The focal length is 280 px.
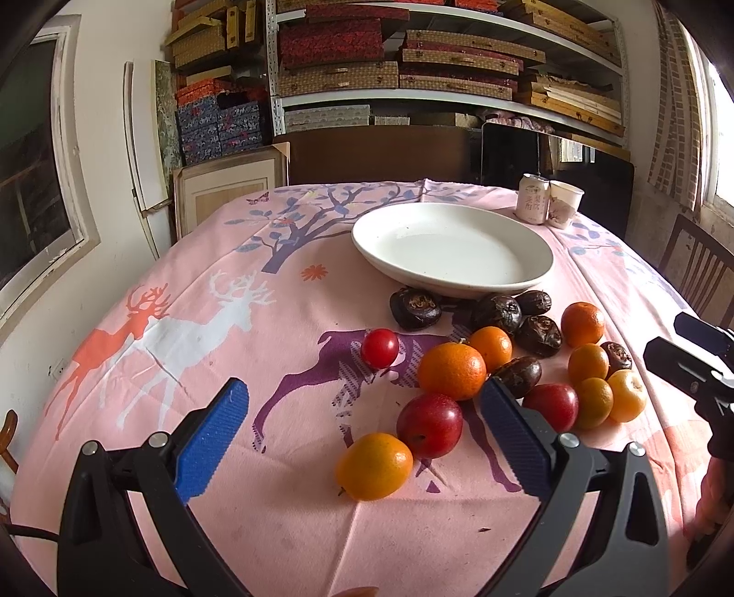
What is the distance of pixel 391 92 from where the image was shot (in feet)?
3.219

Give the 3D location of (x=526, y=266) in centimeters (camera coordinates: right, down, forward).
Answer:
(20.6, -4.6, 31.2)

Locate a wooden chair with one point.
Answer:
[702, 267]

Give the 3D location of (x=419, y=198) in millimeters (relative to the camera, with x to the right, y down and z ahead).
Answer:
(117, -215, 547)

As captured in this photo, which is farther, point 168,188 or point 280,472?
point 168,188

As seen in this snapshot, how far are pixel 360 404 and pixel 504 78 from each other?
1.530 m

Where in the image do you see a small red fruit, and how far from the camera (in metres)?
(380,348), 0.202 metres

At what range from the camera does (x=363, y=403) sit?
0.189 m

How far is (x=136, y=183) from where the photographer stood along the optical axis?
93.0 centimetres

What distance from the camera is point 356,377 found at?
0.208 metres

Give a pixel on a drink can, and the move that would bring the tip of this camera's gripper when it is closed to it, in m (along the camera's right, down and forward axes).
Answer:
(531,199), offset (0.316, -0.229, 0.306)

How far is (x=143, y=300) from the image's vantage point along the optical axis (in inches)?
11.04

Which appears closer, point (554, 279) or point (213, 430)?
point (213, 430)

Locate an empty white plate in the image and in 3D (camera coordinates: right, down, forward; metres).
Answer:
[452,250], at (0.117, -0.067, 0.353)

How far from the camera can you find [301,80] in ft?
3.083

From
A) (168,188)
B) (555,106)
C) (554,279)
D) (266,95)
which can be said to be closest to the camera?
(554,279)

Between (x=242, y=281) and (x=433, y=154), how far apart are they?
1.106 meters

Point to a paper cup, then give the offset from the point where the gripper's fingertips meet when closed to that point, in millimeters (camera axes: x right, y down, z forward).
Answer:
[565,203], offset (380, -220, 275)

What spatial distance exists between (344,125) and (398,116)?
0.252 meters

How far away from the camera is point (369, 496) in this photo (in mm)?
119

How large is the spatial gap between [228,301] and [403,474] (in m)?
0.250

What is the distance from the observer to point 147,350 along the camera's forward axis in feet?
0.718
